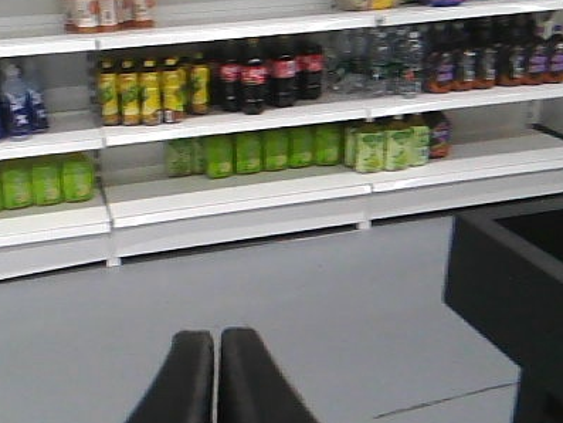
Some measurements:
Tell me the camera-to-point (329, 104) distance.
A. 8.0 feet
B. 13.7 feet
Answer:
A.
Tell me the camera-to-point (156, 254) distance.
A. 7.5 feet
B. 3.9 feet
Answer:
A.
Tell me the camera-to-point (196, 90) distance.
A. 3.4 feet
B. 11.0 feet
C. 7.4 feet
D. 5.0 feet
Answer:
C.
